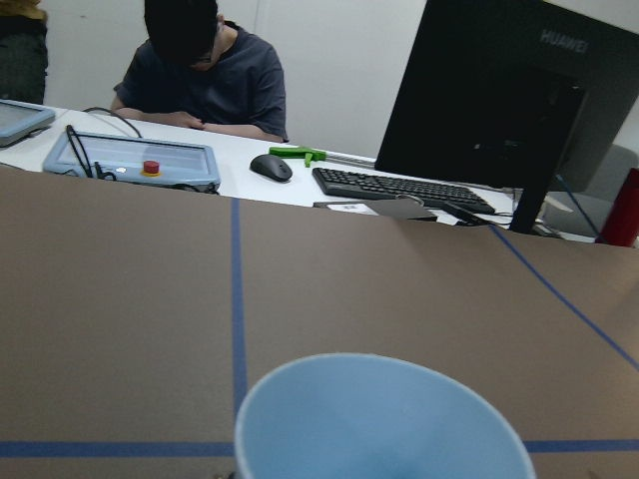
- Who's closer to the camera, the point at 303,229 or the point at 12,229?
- The point at 12,229.
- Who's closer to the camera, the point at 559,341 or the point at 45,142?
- The point at 559,341.
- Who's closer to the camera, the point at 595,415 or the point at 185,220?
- The point at 595,415.
